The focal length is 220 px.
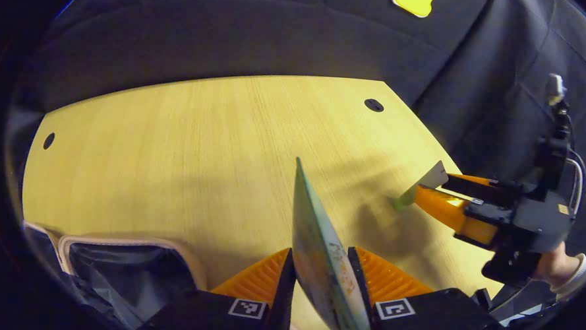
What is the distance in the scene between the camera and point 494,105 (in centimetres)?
37.7

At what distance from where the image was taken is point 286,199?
11.83 inches

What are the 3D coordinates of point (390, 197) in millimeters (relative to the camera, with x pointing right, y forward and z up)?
(164, 328, -64)

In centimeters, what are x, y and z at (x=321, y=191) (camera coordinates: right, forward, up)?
(4.2, 31.6, -4.6)

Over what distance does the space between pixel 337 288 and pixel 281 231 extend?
218 mm

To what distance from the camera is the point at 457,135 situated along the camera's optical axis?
21.36 inches

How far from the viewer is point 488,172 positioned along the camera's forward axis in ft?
1.878

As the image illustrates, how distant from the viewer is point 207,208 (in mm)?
272

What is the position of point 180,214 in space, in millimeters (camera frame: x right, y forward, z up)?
(-158, 258, -79)

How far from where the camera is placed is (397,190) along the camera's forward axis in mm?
339

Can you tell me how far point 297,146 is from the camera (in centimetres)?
35.9

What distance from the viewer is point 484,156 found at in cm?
53.1

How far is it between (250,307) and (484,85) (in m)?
0.674

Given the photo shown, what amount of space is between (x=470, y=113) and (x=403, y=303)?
0.673 m

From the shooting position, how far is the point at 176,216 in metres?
0.255
